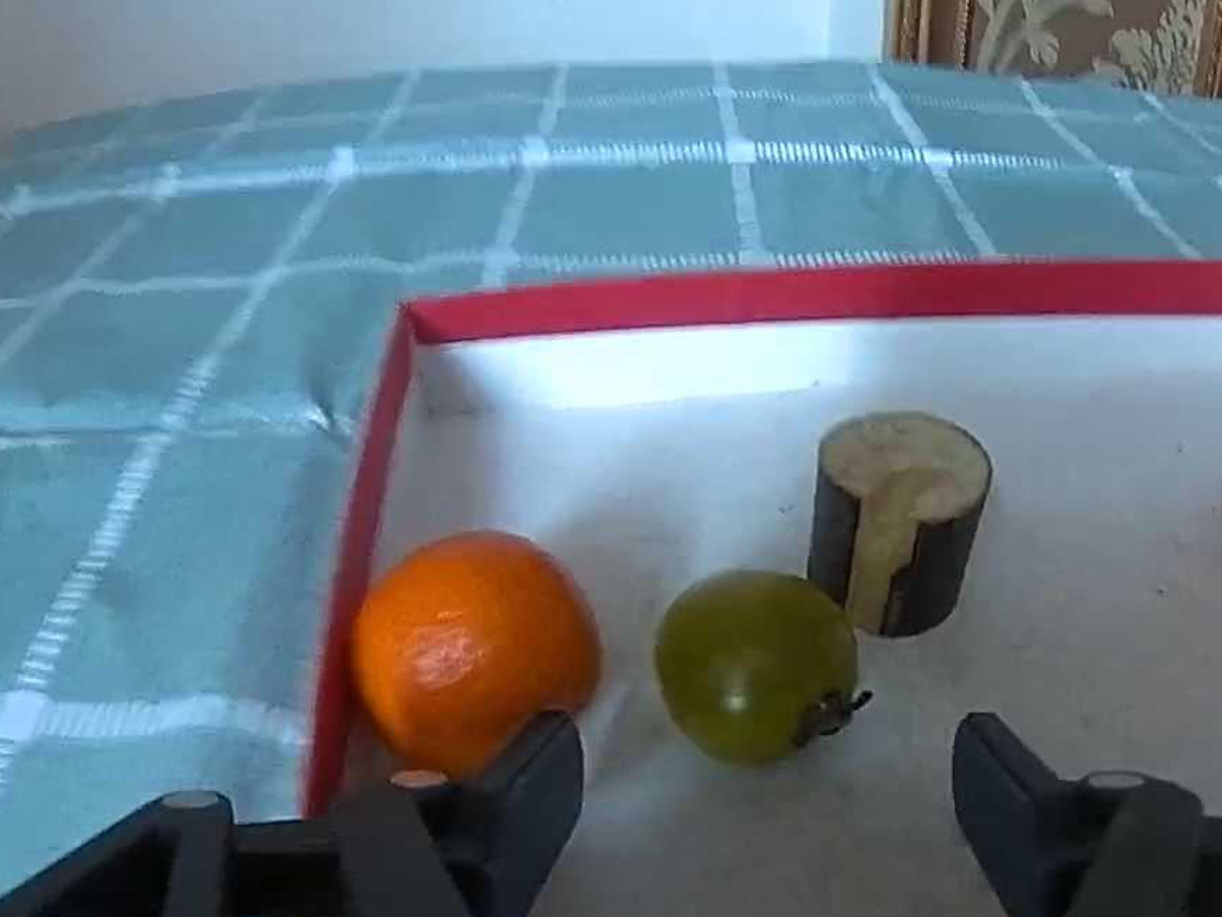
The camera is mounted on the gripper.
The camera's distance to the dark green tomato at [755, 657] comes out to 16.7 cm.
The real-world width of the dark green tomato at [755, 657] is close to 3.3 cm.
